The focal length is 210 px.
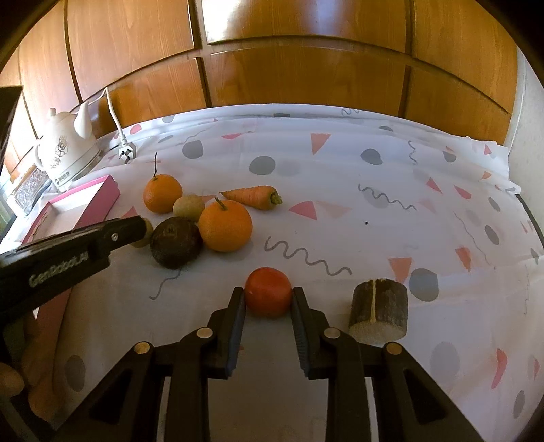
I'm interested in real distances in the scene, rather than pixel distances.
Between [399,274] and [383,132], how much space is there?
0.255 m

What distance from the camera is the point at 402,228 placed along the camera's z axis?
0.160 m

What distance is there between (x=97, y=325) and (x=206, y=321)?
9.4 centimetres

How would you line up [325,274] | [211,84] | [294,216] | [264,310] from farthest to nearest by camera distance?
[211,84] → [294,216] → [325,274] → [264,310]

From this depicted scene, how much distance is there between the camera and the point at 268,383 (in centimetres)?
9.4

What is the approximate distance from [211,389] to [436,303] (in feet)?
0.529

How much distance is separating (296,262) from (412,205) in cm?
14.3

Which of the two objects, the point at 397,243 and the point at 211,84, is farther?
the point at 211,84

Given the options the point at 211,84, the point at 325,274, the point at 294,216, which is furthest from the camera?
the point at 211,84

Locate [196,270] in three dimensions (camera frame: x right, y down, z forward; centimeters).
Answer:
(-5.1, 2.4, 14.5)

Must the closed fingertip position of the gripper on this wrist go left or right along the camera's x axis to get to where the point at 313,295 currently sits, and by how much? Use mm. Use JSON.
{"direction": "right", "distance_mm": 28}

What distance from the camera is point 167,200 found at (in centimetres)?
17.8

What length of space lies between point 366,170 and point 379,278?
0.139 m

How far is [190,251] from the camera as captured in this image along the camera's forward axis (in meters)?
0.141

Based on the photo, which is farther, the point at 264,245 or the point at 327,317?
the point at 264,245

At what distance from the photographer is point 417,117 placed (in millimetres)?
290

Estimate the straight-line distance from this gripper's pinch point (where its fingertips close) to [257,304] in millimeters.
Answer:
19

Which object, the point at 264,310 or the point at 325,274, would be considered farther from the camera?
the point at 325,274

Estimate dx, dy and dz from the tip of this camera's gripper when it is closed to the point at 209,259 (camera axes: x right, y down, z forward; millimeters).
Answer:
(-44, -20, 22)

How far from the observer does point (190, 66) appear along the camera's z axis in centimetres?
27.6

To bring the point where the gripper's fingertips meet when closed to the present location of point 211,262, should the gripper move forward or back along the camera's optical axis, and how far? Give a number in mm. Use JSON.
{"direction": "forward", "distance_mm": 20}

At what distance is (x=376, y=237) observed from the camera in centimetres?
15.6

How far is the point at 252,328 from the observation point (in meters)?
0.117

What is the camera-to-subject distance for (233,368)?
72 millimetres

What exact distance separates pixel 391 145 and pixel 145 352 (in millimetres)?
307

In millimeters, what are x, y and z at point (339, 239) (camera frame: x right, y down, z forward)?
(56, 2, 157)

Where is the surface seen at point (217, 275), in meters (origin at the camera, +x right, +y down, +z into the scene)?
(-0.035, 0.027, 0.142)
